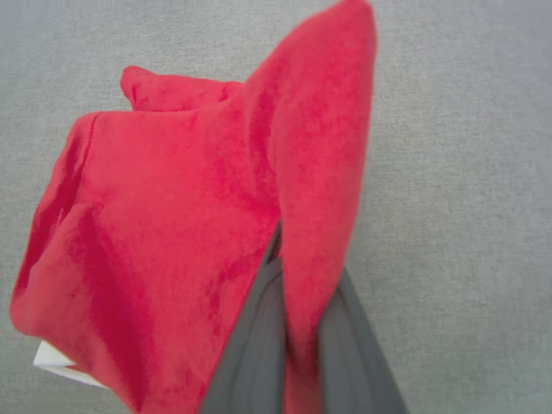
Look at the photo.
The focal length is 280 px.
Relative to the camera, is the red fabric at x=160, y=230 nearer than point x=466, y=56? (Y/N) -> Y
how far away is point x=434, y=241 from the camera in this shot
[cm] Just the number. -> 17.4
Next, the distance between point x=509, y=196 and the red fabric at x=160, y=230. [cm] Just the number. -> 22.6
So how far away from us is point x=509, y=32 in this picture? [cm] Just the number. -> 21.6
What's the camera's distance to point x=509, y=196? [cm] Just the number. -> 17.6
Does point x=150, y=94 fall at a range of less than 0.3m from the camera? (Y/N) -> Y
